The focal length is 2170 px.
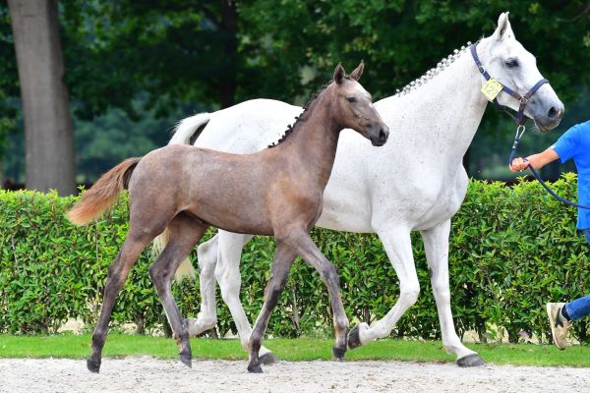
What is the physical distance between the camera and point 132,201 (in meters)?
14.8

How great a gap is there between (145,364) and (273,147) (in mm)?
2306

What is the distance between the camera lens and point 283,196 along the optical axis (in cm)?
1415

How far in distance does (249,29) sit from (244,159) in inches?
1128

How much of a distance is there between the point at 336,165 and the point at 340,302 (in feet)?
8.74

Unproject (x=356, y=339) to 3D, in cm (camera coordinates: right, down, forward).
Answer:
(44, 103, 1560)

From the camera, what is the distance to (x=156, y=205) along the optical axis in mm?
14508

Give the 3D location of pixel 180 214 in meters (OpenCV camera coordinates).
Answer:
(-0.81, 0.13, 15.24)

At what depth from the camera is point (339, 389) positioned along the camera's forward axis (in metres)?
13.5

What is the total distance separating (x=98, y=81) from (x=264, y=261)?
2050cm

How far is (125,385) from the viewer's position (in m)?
13.8

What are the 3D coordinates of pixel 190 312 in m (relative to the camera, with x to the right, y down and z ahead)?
(-0.94, 1.05, 19.44)

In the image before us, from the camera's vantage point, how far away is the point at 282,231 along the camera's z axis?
46.0ft

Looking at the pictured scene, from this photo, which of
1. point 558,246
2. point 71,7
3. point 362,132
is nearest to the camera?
point 362,132

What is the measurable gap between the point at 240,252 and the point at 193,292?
6.77 ft

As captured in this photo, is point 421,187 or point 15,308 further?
point 15,308

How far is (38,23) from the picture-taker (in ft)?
117

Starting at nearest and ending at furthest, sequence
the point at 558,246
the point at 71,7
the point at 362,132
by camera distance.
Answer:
the point at 362,132, the point at 558,246, the point at 71,7

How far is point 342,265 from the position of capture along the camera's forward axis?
1873cm

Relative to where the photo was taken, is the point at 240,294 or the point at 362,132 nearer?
the point at 362,132

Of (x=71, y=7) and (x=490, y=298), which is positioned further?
(x=71, y=7)

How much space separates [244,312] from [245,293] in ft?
6.36

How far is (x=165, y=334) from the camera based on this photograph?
19.8 m
